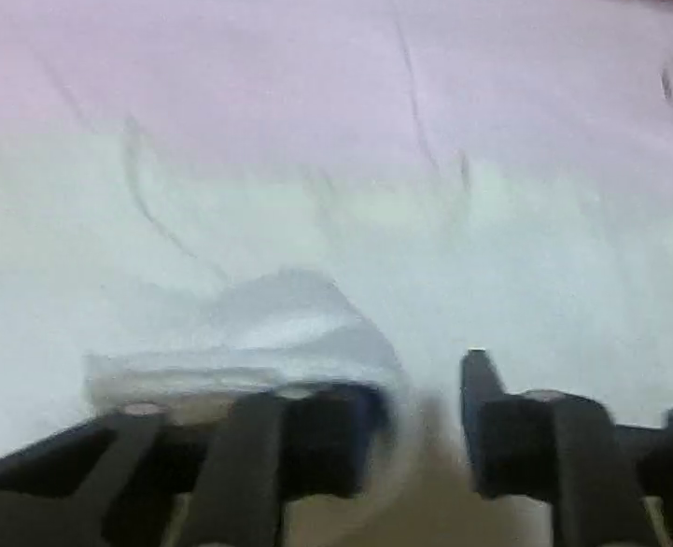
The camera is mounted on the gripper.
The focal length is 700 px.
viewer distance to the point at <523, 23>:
405 millimeters
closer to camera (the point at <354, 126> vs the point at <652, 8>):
the point at <354, 126>
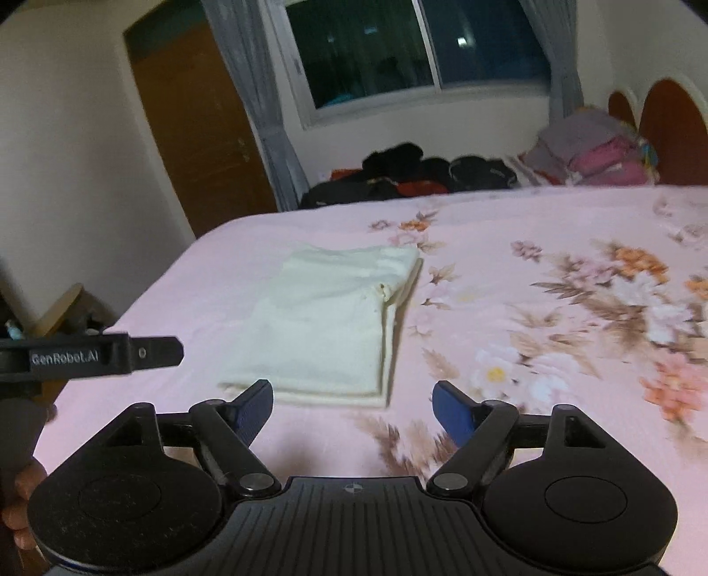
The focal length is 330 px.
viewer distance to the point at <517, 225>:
508 millimeters
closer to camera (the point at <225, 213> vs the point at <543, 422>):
the point at <543, 422>
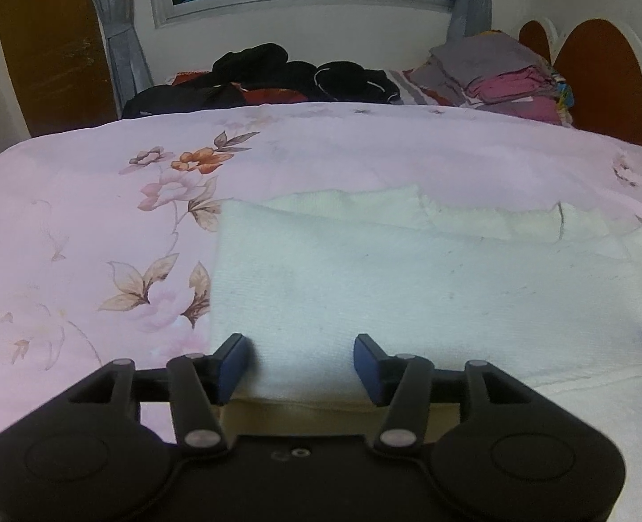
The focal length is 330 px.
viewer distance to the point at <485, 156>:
311 millimeters
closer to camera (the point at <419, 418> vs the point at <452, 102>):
the point at <419, 418>
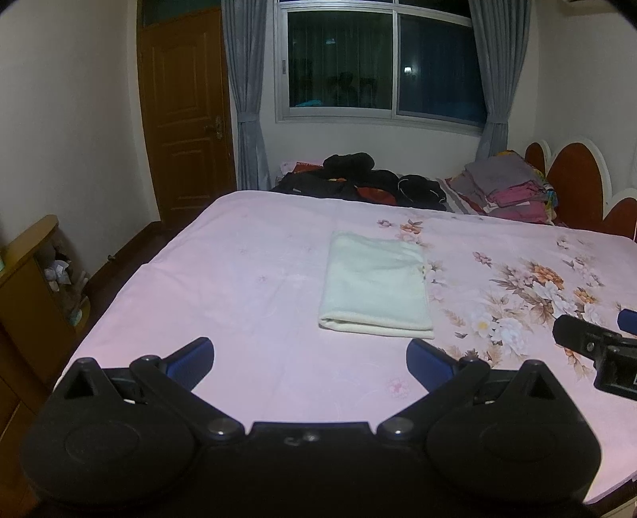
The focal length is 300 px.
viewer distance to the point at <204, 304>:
447 millimeters
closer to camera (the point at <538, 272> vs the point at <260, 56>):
the point at <538, 272>
